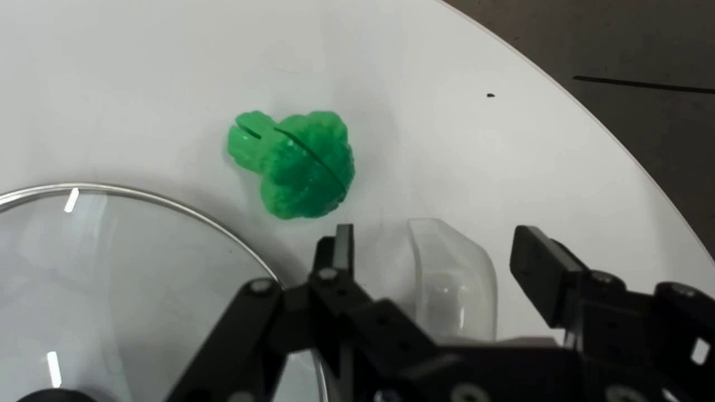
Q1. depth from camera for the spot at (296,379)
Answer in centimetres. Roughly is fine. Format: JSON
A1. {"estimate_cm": 22}

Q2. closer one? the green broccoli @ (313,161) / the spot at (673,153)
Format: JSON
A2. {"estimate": "green broccoli @ (313,161)"}

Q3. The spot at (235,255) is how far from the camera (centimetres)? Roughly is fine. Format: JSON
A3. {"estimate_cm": 21}

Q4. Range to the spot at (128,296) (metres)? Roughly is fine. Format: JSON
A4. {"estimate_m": 0.21}

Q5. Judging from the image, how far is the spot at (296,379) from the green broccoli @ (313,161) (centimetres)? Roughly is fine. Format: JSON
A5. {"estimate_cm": 12}

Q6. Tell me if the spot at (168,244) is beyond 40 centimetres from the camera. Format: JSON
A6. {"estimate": false}

